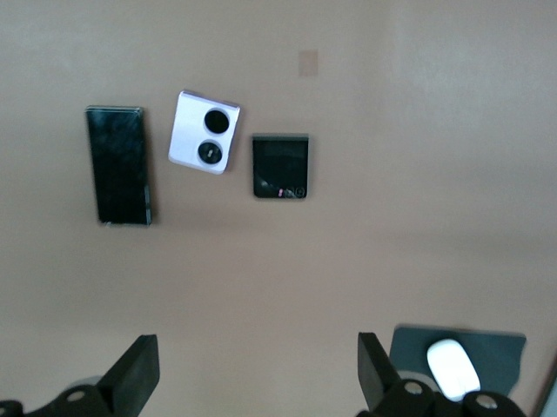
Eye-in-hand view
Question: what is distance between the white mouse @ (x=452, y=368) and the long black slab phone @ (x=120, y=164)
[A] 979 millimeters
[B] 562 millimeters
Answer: [B]

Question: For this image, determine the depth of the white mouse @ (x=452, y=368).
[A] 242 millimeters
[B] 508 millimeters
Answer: [B]

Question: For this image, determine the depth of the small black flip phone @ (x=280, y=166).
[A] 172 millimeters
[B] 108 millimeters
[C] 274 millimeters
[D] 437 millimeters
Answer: [D]

